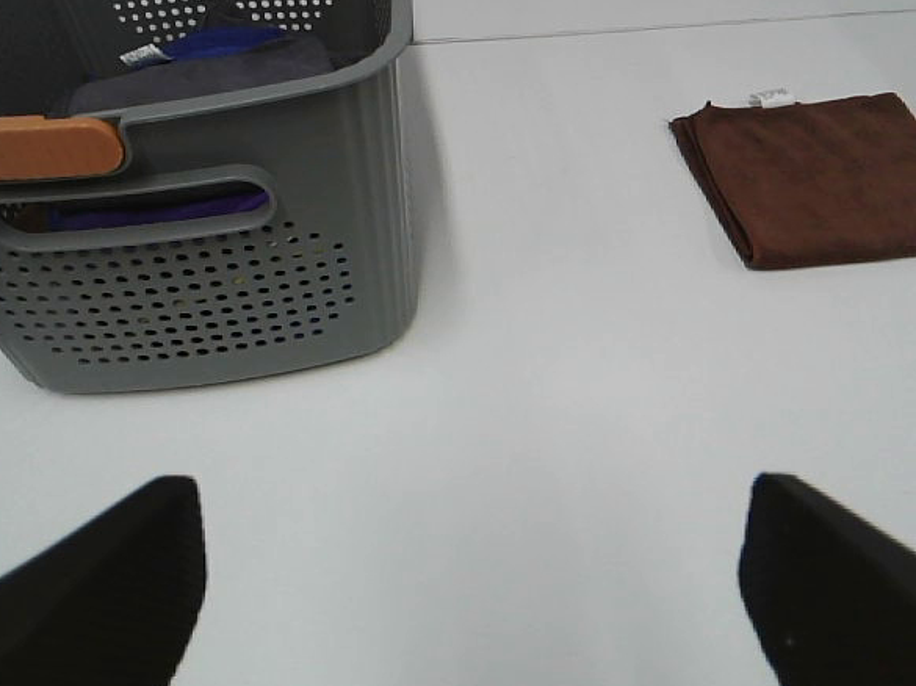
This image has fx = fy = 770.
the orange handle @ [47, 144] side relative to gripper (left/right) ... left
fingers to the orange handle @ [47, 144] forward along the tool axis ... 19.3 cm
